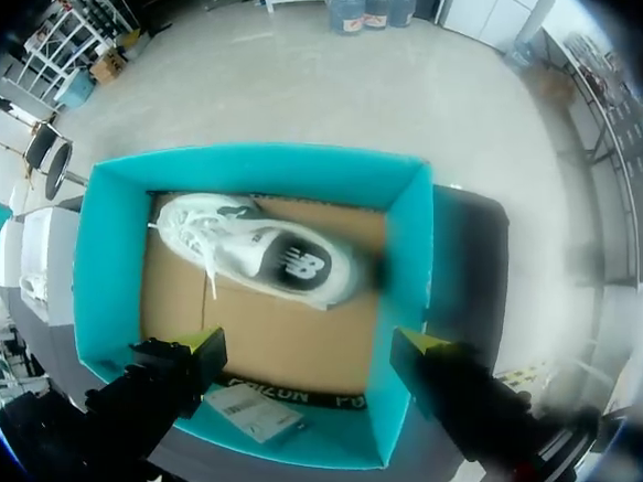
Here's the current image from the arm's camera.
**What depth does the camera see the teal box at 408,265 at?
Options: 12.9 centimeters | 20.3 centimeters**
20.3 centimeters

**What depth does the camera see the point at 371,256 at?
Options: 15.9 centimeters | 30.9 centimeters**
30.9 centimeters

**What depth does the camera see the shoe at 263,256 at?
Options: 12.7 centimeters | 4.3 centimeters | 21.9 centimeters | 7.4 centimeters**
21.9 centimeters

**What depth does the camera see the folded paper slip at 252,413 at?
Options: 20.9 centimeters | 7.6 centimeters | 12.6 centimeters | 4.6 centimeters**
20.9 centimeters

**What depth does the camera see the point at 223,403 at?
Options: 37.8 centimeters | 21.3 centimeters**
21.3 centimeters

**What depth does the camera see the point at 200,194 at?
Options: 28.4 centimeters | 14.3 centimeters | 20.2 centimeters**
28.4 centimeters

